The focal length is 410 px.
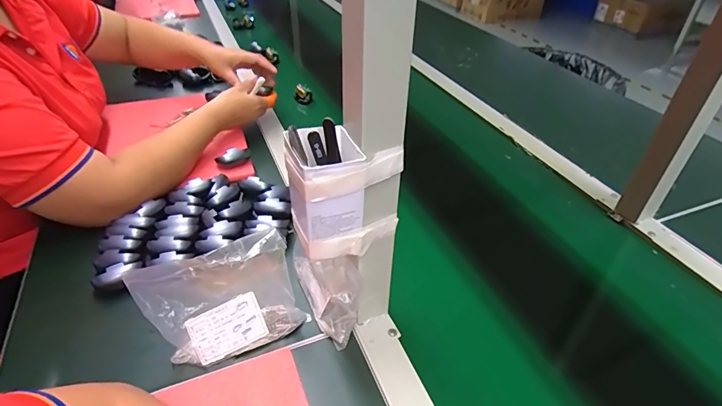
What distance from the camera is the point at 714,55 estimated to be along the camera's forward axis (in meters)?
0.460

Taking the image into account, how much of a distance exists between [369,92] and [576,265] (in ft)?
1.743

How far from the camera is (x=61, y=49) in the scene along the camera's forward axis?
2.075ft

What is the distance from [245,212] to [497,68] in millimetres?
790

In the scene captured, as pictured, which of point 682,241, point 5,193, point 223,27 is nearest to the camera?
point 5,193

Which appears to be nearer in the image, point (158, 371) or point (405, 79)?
point (405, 79)

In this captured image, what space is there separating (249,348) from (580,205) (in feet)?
1.729

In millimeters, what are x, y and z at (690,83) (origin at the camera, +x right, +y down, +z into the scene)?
(387, -141, 485)

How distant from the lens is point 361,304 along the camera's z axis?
0.430 meters

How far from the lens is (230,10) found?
1.443 meters

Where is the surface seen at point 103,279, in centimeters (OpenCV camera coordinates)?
(-29.6, 8.8, 47.5)

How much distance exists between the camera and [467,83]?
1.090 m

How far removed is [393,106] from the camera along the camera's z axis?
1.008ft

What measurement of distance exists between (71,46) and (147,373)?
21.75 inches

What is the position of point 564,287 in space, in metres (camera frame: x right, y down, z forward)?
(0.337, 0.140, 0.683)

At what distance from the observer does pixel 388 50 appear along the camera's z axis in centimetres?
27.7

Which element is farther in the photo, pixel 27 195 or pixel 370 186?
pixel 27 195

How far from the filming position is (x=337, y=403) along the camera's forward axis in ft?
1.298

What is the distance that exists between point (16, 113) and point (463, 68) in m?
0.950

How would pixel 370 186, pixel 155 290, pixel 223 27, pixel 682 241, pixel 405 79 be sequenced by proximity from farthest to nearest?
pixel 223 27 → pixel 682 241 → pixel 155 290 → pixel 370 186 → pixel 405 79

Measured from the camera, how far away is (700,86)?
478 millimetres

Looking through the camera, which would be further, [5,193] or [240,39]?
[240,39]

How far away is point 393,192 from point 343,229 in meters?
0.054
